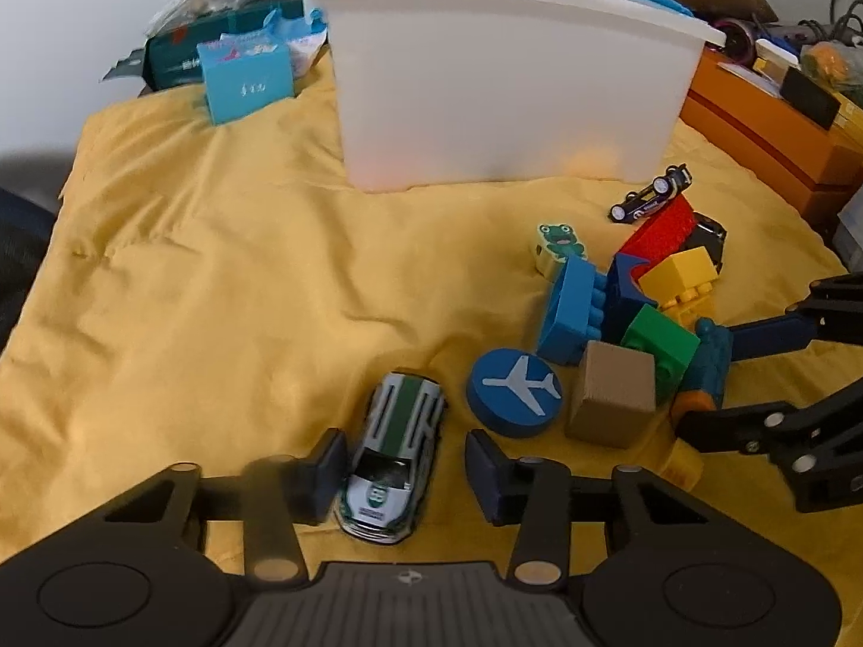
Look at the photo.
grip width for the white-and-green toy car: 26 mm
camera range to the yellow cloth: 213 mm
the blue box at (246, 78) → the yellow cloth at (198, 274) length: 230 mm
